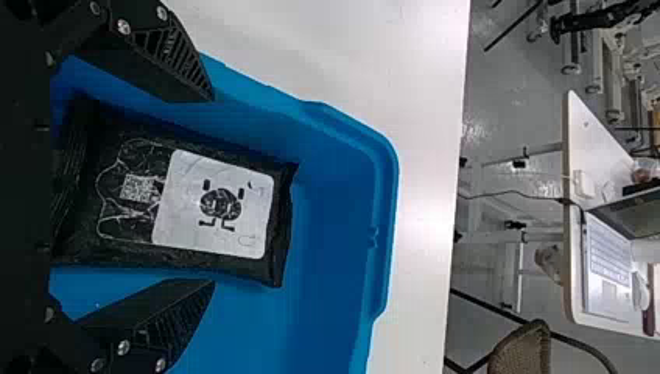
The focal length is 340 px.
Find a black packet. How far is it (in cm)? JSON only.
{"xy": [173, 198], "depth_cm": 19.0}
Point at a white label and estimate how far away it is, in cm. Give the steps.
Pixel: (214, 209)
Endpoints: (163, 196), (267, 212)
Size in the image = √((267 - 163)² + (212 - 196)²) = 105 px
Physical size ≈ 6.3 cm
Depth = focal length × physical size / size in the image = 340 × 6.3 / 105 = 20.4 cm
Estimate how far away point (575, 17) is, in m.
2.631
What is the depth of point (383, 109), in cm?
35.1
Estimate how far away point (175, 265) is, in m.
0.192
